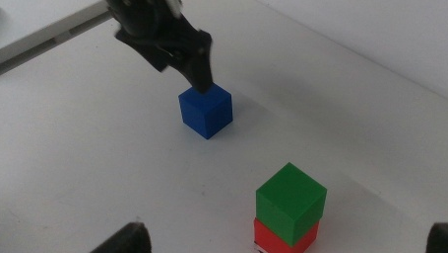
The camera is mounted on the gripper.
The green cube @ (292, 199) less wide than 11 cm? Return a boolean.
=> True
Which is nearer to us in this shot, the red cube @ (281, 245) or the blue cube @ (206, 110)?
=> The red cube
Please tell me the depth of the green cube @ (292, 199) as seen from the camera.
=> 16.6 in
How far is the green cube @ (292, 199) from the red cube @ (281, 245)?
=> 2.6 in
